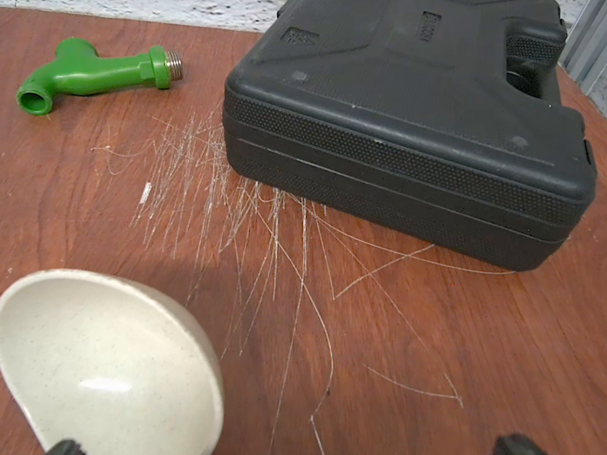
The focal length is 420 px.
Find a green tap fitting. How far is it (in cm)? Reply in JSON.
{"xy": [82, 74], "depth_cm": 28.1}
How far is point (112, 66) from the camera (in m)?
0.288
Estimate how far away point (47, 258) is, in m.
0.206
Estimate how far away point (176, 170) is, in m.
0.253
